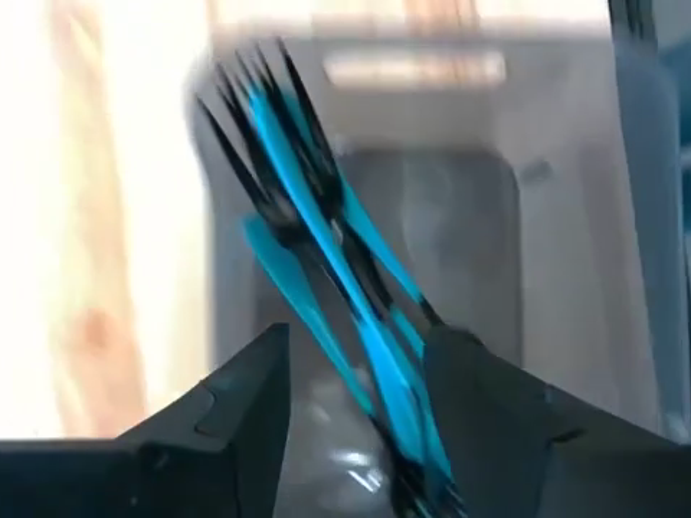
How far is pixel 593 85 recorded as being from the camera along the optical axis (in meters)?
0.224

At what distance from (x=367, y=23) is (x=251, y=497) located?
8.11 inches

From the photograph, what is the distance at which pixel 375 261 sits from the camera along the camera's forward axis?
6.98 inches

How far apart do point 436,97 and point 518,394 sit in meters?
0.172

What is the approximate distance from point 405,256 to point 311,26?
113 mm

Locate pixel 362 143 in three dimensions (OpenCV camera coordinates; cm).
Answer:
(0.7, -5.2, 21.1)

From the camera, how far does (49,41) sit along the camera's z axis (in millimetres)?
198

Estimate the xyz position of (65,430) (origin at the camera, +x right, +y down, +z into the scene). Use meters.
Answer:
(-0.122, 0.075, 0.193)

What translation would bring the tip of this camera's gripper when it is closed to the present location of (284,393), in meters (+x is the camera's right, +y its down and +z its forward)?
(-0.015, 0.006, -0.021)

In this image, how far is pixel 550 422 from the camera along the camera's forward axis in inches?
2.53

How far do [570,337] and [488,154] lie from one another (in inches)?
3.60

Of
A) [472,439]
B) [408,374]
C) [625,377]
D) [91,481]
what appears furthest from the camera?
[625,377]

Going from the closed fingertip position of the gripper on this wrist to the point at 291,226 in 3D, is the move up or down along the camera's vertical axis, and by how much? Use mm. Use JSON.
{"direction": "up", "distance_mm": 31}

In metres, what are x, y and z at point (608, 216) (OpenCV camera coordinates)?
(0.121, -0.020, 0.222)

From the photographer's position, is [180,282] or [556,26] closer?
[180,282]

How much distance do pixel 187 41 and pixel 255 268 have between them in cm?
10.6

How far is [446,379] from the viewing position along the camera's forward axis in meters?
0.091

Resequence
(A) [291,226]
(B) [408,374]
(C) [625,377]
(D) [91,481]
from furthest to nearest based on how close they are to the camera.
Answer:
(C) [625,377]
(B) [408,374]
(A) [291,226]
(D) [91,481]

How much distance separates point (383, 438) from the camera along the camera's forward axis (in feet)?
0.678

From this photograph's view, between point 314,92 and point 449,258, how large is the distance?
0.096 m

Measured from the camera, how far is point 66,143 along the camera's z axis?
0.197 m

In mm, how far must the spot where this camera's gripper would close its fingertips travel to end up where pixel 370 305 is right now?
71

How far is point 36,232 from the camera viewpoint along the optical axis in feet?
0.638

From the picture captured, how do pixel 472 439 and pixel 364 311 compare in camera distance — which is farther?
pixel 364 311

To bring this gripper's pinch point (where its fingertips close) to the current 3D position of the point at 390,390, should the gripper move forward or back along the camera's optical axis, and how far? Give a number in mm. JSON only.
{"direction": "forward", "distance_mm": 78}

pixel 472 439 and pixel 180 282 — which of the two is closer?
pixel 472 439

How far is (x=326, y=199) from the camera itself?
15.8cm
